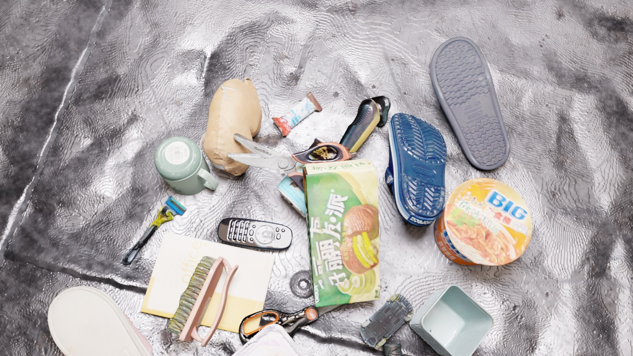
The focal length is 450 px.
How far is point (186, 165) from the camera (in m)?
0.776
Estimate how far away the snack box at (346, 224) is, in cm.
75.5
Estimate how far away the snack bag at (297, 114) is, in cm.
90.6
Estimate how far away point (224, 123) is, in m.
0.797
